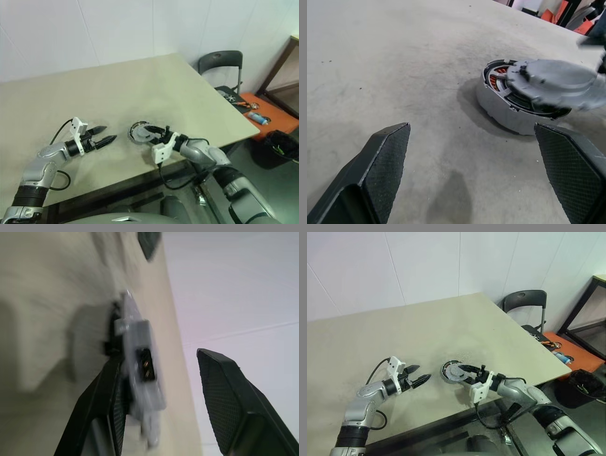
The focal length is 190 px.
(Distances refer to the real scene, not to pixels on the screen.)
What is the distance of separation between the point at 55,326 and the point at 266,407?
0.102m

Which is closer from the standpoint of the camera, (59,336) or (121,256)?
(59,336)

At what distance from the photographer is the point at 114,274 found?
0.661 feet

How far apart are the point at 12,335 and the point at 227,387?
0.298 feet

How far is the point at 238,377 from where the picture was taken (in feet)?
0.226

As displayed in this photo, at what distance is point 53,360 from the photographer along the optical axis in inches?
3.68

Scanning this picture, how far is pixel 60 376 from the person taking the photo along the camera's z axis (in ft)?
0.313

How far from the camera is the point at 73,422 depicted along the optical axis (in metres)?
0.062

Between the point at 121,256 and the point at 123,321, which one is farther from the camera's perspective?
the point at 121,256

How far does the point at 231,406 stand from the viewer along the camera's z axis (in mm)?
66

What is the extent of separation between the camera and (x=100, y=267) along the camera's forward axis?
0.558 feet

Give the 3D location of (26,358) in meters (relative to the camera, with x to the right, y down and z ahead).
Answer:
(-0.054, 0.007, 0.081)

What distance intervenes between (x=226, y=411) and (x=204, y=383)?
25 millimetres

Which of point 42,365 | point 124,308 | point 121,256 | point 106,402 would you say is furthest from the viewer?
point 121,256

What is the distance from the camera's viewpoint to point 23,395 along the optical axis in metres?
0.077

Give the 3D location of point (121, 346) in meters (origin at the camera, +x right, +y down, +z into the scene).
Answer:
(-0.014, 0.001, 0.101)

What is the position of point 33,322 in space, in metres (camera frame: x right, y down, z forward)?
(-0.055, -0.010, 0.088)

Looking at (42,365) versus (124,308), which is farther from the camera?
(124,308)

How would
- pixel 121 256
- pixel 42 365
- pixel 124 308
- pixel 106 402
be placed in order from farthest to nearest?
pixel 121 256 > pixel 124 308 > pixel 42 365 > pixel 106 402

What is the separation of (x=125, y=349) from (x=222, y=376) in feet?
0.159

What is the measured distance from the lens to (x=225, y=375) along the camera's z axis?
0.071 metres
